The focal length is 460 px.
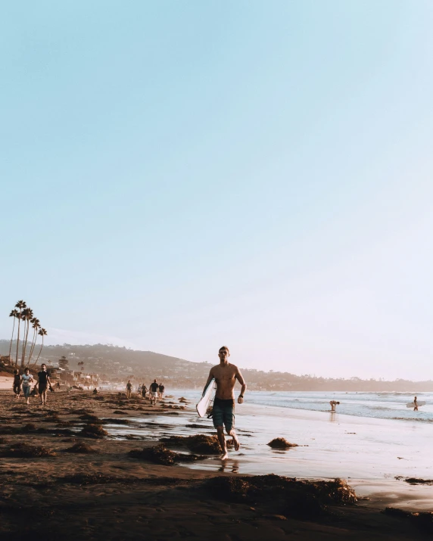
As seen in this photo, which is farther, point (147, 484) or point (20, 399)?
point (20, 399)

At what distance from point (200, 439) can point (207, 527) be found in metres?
6.74

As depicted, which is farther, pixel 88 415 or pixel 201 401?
pixel 88 415

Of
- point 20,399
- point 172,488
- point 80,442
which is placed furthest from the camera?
point 20,399

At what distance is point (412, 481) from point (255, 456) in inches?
128

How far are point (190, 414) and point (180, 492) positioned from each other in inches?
882

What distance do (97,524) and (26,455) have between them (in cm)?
430

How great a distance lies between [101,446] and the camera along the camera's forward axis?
9.82 meters

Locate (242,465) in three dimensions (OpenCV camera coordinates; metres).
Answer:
(0.47, 3.55, 8.33)

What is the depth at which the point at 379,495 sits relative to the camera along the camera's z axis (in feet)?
20.5

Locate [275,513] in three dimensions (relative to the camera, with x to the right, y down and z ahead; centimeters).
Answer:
(63, 262, 494)

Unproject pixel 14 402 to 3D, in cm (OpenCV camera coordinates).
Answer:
(-1123, 735, 2544)

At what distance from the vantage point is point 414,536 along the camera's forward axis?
172 inches

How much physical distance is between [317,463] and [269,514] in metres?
5.07

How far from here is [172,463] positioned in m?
8.00

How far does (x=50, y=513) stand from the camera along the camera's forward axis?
442cm

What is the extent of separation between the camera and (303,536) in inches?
166

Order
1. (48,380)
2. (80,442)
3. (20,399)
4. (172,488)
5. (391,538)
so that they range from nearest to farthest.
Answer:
(391,538), (172,488), (80,442), (48,380), (20,399)

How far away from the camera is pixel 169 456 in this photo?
26.8 ft

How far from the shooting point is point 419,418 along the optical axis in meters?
40.2

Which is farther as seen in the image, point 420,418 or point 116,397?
point 116,397

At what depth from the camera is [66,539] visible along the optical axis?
378cm

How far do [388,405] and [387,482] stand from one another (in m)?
69.8
